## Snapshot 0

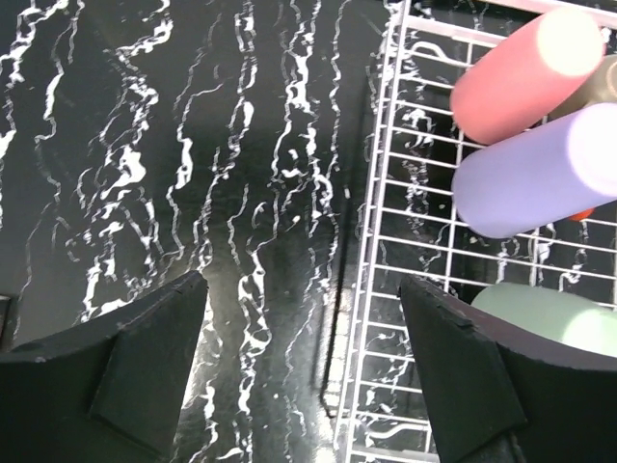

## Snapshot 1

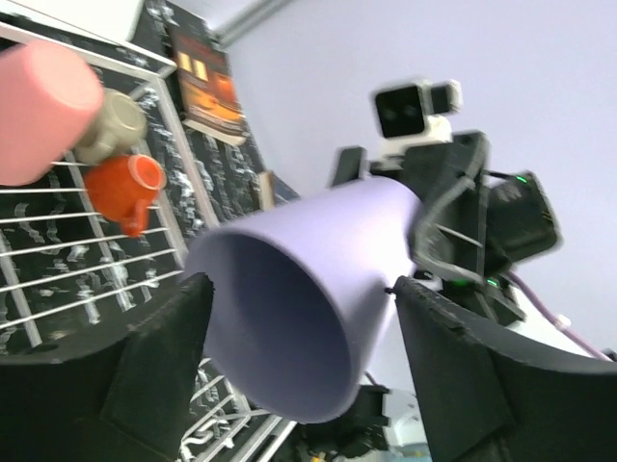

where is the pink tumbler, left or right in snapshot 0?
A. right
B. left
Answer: A.
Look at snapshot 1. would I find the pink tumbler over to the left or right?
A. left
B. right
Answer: A.
